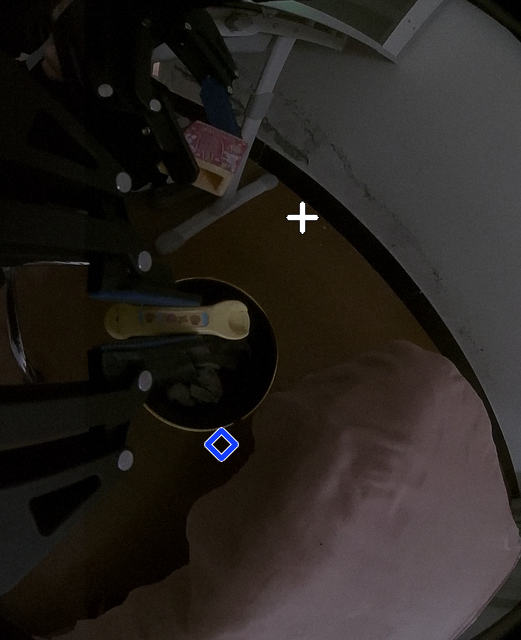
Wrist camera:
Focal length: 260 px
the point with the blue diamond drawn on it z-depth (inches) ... 22
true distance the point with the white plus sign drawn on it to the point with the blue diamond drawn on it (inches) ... 29
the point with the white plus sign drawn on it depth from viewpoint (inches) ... 33
